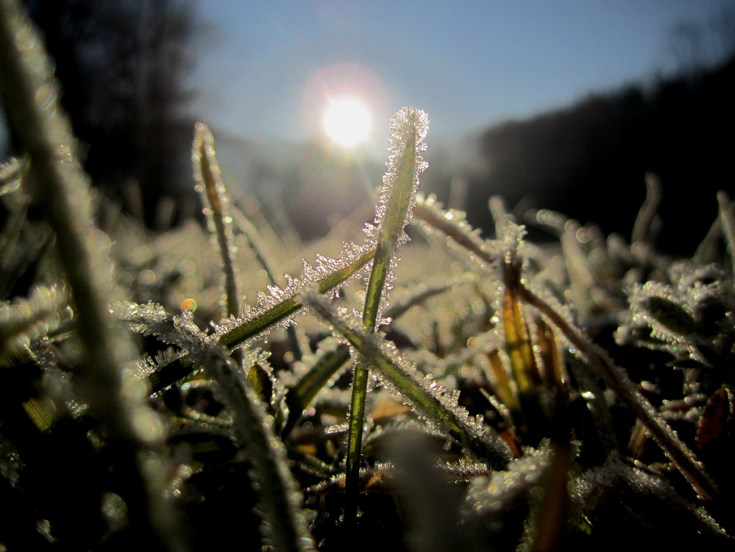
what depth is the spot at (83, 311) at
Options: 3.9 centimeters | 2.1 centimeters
3.9 centimeters
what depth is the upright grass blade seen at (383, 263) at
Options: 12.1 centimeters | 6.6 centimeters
6.6 centimeters
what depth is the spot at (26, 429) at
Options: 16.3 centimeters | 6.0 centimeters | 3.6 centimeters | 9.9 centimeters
6.0 centimeters
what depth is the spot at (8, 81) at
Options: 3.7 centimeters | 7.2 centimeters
3.7 centimeters
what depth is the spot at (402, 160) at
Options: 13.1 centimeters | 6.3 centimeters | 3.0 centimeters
6.3 centimeters
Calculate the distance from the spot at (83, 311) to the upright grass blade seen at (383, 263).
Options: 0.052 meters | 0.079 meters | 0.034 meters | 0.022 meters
0.034 meters
